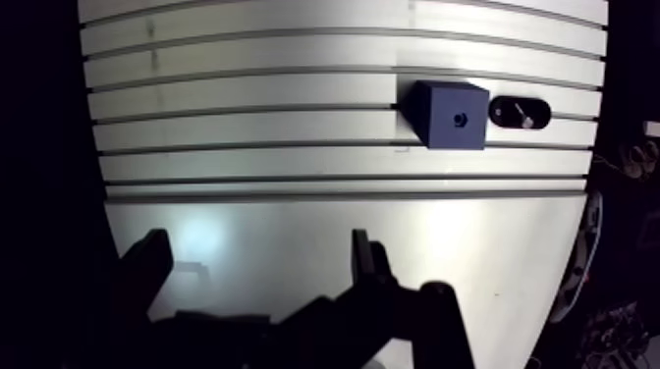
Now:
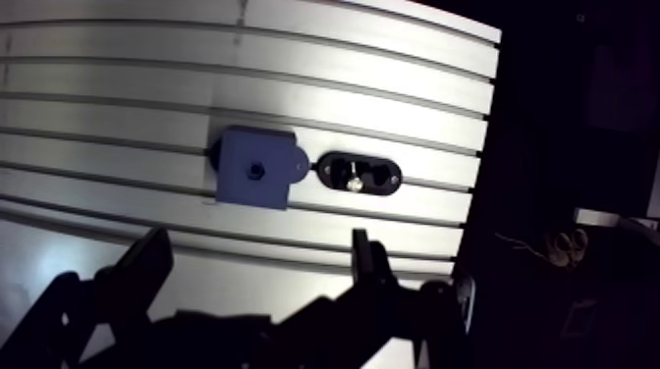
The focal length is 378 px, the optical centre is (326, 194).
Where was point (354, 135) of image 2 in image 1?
[513, 81]
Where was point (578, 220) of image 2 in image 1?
[648, 132]
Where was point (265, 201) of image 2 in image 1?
[469, 144]
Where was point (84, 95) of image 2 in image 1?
[259, 67]
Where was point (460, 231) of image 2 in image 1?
[590, 153]
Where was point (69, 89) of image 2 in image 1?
[238, 64]
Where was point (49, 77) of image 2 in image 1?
[211, 54]
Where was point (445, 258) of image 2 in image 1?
[579, 176]
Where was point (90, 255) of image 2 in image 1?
[279, 219]
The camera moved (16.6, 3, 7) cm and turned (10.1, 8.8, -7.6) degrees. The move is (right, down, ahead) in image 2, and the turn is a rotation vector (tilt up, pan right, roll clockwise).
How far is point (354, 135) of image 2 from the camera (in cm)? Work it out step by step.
In image 1: (513, 81)
Lens distortion: too large to triangulate
Depth ≈ 44.7 cm
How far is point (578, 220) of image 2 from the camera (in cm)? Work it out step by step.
In image 1: (648, 132)
Lens distortion: too large to triangulate
Depth ≈ 163.6 cm
